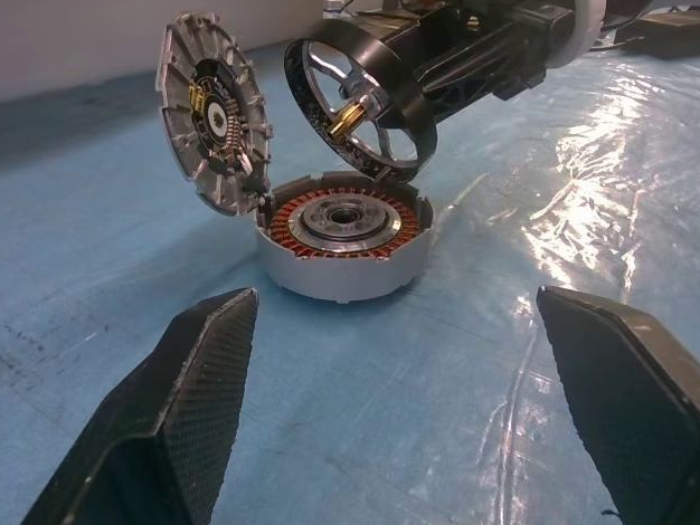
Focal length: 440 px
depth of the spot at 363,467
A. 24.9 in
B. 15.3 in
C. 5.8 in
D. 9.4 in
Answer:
C
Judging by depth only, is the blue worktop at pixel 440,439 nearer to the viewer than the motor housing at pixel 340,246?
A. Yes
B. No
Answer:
A
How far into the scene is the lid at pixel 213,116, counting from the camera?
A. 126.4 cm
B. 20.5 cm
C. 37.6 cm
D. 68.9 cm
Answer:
B
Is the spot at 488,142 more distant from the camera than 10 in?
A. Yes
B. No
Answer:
A
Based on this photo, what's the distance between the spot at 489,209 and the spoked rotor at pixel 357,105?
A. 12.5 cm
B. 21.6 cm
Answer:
A
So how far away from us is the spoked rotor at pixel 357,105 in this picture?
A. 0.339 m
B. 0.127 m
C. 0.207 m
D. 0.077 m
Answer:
C
